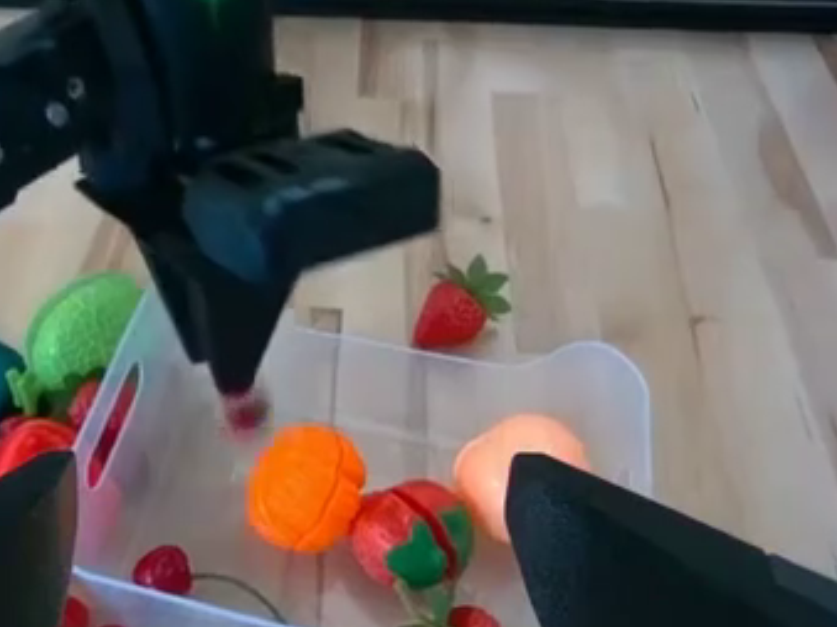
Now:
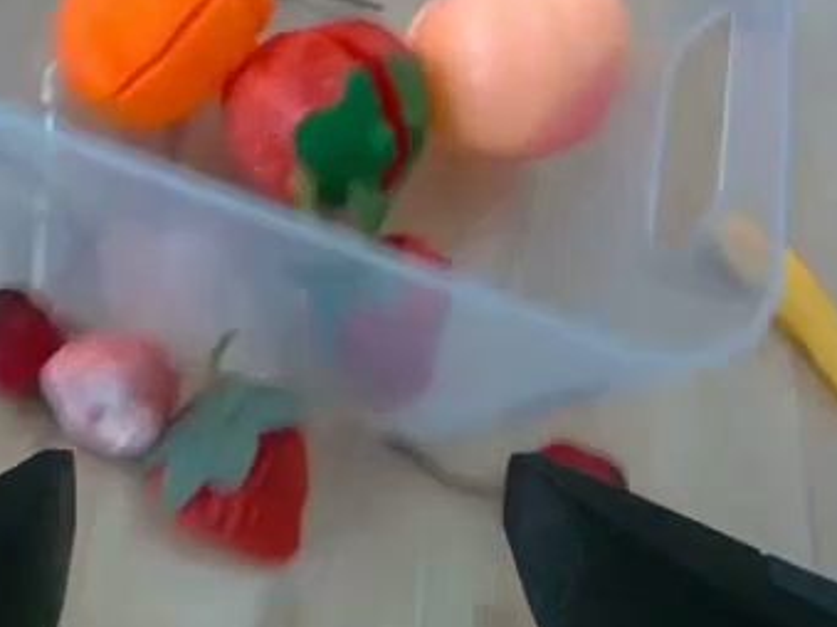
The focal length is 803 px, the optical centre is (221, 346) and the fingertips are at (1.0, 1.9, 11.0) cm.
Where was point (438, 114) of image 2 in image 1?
[476, 524]
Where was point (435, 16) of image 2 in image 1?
[467, 461]
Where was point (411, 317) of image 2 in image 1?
out of view
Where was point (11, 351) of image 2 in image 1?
out of view
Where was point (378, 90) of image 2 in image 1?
[433, 530]
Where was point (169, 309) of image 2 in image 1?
out of view
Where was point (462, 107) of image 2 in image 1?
[489, 522]
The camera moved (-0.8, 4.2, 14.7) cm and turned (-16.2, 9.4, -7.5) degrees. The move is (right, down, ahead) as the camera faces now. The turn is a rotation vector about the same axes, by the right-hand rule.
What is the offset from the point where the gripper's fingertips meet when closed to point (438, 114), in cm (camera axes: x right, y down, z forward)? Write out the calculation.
Match in image 1: (476, 524)
Lens distortion: small
Without the rotation = (476, 524) rotated by (16.2, -9.4, 7.5) degrees = (323, 313)
Parallax in y = 313 - 114 = 199 px
Pixels from centre = 313 - 346 = -33 px
Depth = (focal length * move down - pixels from centre * move ahead) / parallax = (803 * 4.2 - (-33) * 14.7) / 199 = (3372.6 - (-485.1)) / 199 = 3857.7 / 199 = 19.4 cm
Right of the camera = (x - centre x) * depth / focal length = (438 - 221) * 19.4 / 803 = 5.2 cm
Down from the camera = (y - centre y) * depth / focal length = (114 - 346) * 19.4 / 803 = -5.6 cm
From the fingertips = (right, down, depth) - fingertips = (5.2, -5.6, 19.4) - (1.0, 1.9, 11.0) = (4.2, -7.5, 8.4) cm
Is that point where the fingertips would close? no
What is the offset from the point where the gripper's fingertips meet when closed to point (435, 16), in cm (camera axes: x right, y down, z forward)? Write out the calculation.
Match in image 1: (467, 461)
Lens distortion: small
Without the rotation = (467, 461) rotated by (16.2, -9.4, 7.5) degrees = (326, 254)
Parallax in y = 254 - 16 = 238 px
Pixels from centre = 254 - 346 = -92 px
Depth = (focal length * move down - pixels from centre * move ahead) / parallax = (803 * 4.2 - (-92) * 14.7) / 238 = (3372.6 - (-1352.4)) / 238 = 4725 / 238 = 19.9 cm
Right of the camera = (x - centre x) * depth / focal length = (435 - 221) * 19.9 / 803 = 5.3 cm
Down from the camera = (y - centre y) * depth / focal length = (16 - 346) * 19.9 / 803 = -8.2 cm
From the fingertips = (right, down, depth) - fingertips = (5.3, -8.2, 19.9) - (1.0, 1.9, 11.0) = (4.3, -10.1, 8.9) cm
Is that point where the fingertips would close? no
